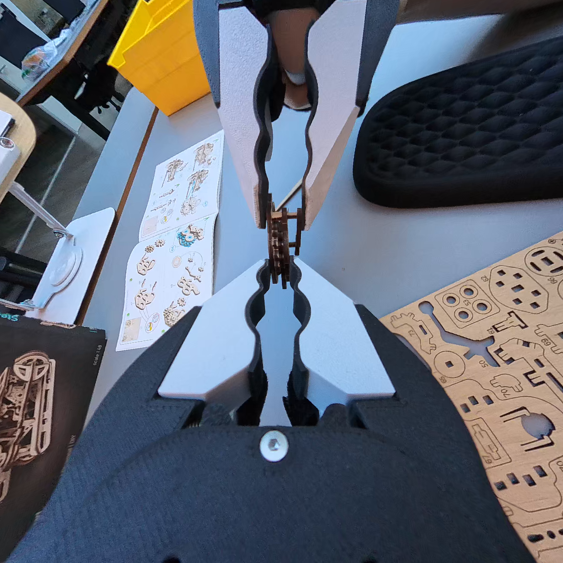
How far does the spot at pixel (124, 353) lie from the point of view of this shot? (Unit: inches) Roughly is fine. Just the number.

11

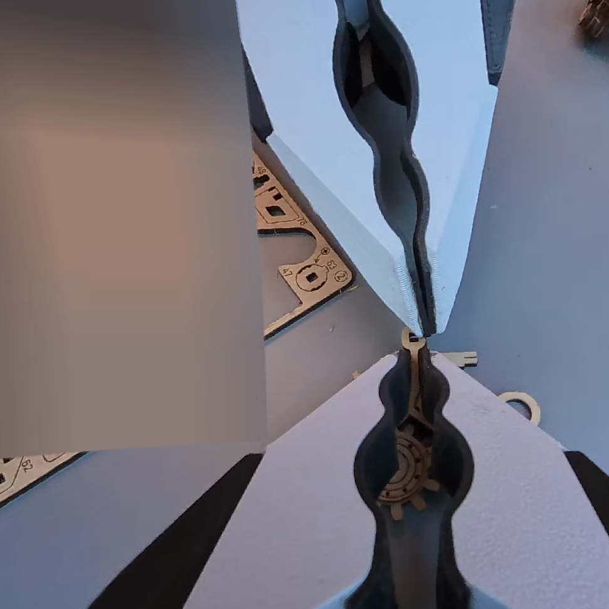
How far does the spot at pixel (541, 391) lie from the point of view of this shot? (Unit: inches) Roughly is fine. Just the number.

6

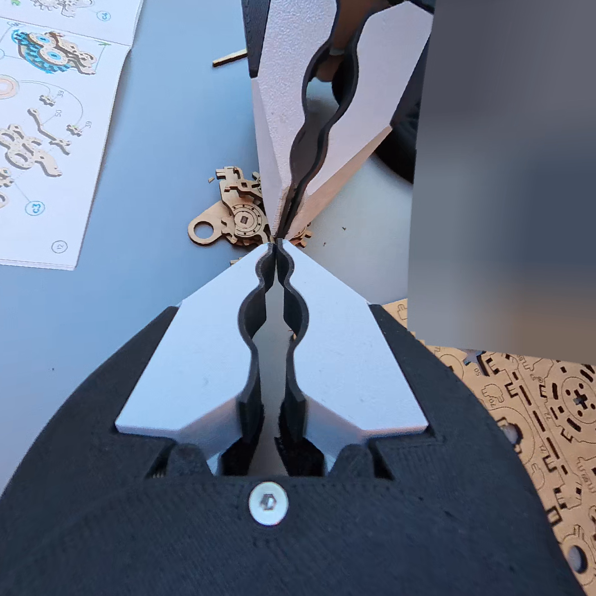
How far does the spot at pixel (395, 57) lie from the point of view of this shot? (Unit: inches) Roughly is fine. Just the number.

5

